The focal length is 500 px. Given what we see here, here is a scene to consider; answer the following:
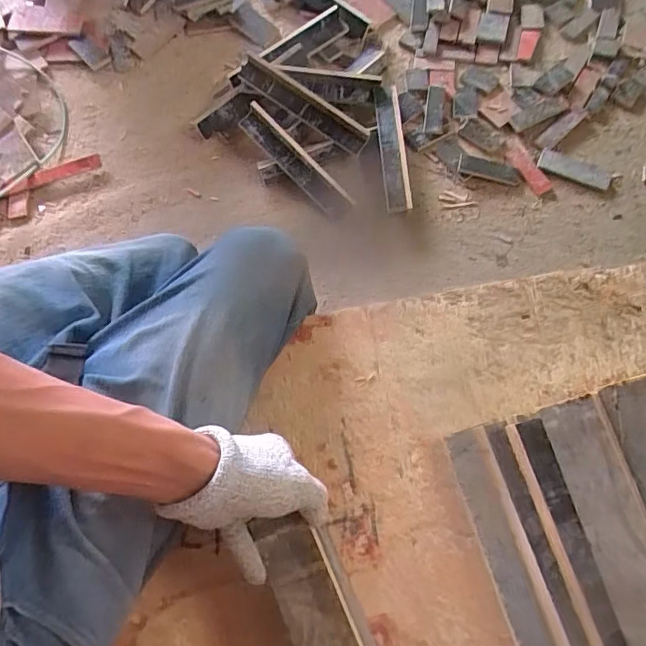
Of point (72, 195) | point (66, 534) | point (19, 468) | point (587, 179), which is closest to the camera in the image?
point (19, 468)

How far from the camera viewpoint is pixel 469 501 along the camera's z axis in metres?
0.449

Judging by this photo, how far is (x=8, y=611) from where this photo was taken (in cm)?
31.9

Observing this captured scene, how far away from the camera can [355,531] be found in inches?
17.90

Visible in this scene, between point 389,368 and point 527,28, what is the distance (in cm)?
134.8

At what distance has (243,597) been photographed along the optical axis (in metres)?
0.443

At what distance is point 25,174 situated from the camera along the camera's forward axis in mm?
1447

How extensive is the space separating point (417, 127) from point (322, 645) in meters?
1.240

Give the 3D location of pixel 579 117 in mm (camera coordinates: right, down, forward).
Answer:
(666, -533, 1292)

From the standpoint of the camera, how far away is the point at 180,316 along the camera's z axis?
460mm

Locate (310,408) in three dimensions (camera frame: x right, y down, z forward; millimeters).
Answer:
(-12, 86, 501)

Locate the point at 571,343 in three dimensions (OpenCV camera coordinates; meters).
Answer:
(0.249, 0.021, 0.499)

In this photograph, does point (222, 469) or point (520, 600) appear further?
point (520, 600)

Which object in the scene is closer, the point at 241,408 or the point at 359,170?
the point at 241,408

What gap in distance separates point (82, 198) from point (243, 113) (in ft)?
1.732

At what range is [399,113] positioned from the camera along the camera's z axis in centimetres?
129.5

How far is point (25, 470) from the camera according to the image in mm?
296

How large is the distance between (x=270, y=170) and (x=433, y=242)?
475 millimetres

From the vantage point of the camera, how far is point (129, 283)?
594mm

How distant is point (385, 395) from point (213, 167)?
1.117 m

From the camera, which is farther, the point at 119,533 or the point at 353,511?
the point at 353,511

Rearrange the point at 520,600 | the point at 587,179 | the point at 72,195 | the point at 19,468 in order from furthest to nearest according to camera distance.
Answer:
the point at 72,195
the point at 587,179
the point at 520,600
the point at 19,468

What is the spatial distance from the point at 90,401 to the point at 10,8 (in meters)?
1.955
